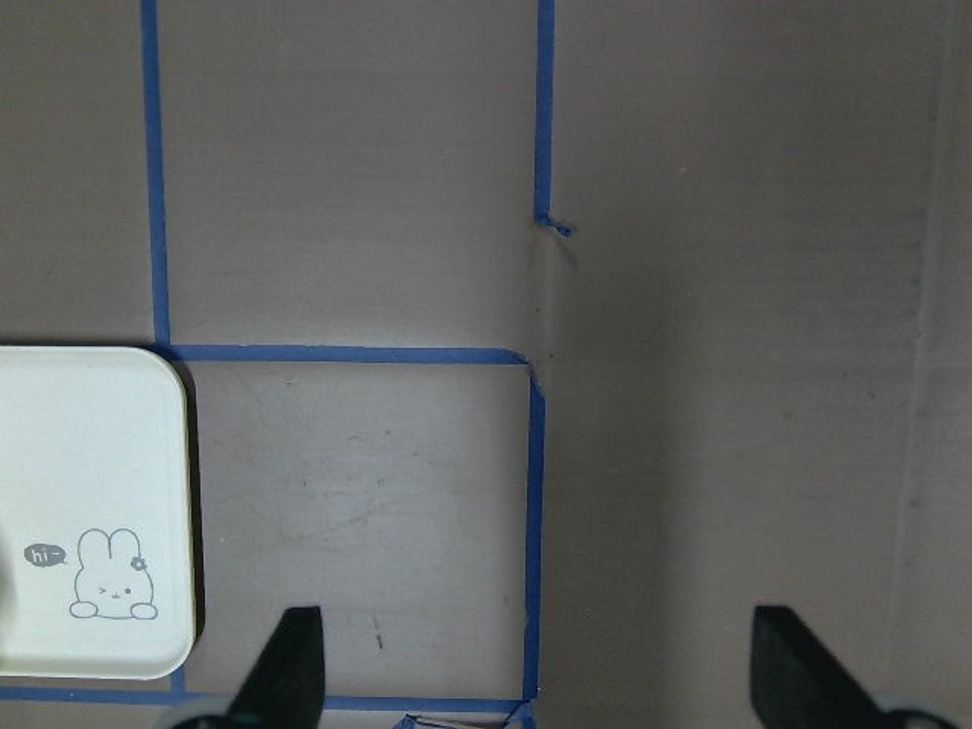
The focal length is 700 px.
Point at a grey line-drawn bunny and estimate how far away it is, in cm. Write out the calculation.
Pixel: (113, 583)
Edge pixels: (113, 532), (113, 618)
Apparent size = 618 − 532 = 86 px
Actual size ≈ 6.1 cm
Depth = focal length × actual size ÷ apparent size = 700 × 6.1 ÷ 86 = 49.7 cm
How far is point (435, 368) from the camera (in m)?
0.451
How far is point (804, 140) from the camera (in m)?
0.429
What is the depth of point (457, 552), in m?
0.467
